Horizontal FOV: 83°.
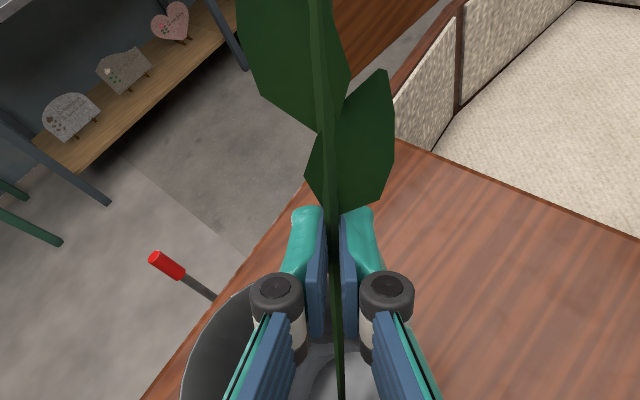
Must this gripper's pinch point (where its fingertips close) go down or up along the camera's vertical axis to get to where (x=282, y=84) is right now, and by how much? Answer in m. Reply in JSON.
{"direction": "up", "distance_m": 0.049}

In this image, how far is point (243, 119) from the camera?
191.9cm

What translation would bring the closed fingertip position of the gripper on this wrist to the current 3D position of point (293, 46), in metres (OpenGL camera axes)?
(-0.011, 0.057, 0.046)

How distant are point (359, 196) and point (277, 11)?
59 millimetres

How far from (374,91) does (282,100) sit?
0.080 ft

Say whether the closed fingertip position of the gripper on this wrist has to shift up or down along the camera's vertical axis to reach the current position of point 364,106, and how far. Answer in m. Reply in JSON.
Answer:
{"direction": "up", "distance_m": 0.044}

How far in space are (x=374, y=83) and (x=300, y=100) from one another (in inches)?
0.79

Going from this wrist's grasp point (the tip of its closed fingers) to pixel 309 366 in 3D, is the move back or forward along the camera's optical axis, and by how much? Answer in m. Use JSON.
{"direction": "forward", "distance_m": 0.206}

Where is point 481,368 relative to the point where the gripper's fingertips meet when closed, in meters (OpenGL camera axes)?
(0.145, -0.137, -0.203)

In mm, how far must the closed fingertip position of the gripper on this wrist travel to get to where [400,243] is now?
304

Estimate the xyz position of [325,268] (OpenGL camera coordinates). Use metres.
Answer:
(0.002, -0.024, -0.129)

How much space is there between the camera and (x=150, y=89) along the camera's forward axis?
190.1cm

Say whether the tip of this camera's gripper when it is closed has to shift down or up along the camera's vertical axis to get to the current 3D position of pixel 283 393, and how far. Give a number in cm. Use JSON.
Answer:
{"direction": "down", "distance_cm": 3.1}

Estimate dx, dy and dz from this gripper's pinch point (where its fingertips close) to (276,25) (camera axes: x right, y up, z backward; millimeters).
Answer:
(-15, 60, 49)

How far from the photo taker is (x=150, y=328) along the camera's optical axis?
141.6cm

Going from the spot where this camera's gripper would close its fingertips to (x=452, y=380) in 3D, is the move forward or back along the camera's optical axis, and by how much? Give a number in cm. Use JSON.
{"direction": "forward", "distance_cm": 20.4}

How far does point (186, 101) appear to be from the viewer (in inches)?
84.55

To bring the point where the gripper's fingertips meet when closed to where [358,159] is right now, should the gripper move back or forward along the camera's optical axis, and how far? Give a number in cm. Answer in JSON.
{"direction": "back", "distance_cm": 2.6}

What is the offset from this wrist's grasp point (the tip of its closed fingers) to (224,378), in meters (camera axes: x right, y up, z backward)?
(-0.065, -0.094, -0.096)

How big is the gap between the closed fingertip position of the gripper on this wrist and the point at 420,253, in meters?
0.299
